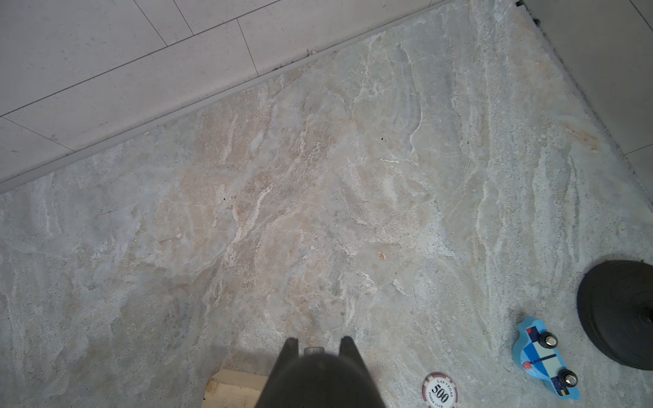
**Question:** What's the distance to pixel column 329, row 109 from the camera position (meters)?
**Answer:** 0.349 m from the camera.

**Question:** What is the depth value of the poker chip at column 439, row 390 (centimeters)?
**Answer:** Maybe 27.6 cm.

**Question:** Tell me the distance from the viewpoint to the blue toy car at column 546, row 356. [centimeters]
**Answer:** The camera is 25.9 cm from the blue toy car at column 546, row 356.

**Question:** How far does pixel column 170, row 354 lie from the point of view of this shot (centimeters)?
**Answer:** Looks like 30.5 cm.

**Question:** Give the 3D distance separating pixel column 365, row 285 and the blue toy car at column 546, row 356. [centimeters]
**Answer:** roughly 21.1 cm

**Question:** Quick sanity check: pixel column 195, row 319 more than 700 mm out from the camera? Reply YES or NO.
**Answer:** NO.

